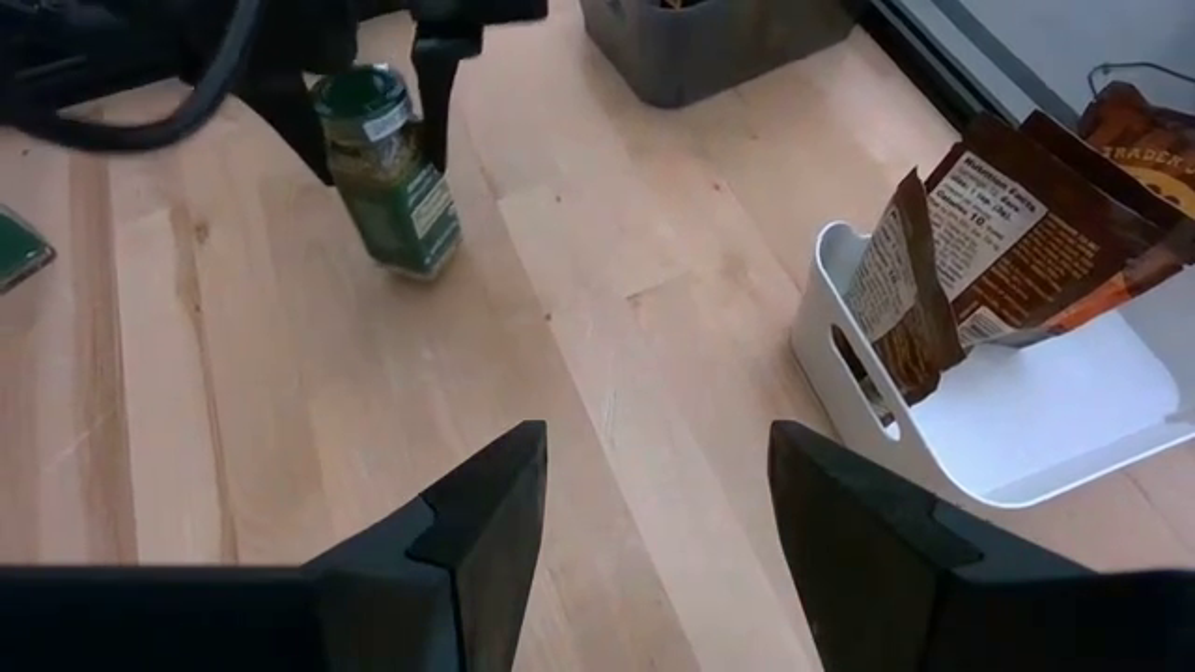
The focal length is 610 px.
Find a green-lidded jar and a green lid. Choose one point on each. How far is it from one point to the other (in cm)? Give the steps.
Green-lidded jar: pixel (393, 185), depth ≈ 29.8 cm
Green lid: pixel (359, 94), depth ≈ 27.6 cm
Offset in the image plane ≈ 3.7 cm
Depth offset = 29.8 - 27.6 = 2.2 cm
Straight-line distance = √(offset in the image plane² + depth offset²) = √(3.7² + 2.2²) = 4.3 cm
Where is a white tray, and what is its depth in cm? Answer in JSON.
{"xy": [1042, 413], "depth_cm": 31.3}
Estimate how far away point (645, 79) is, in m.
0.401
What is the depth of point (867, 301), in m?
0.269
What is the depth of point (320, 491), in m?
0.311
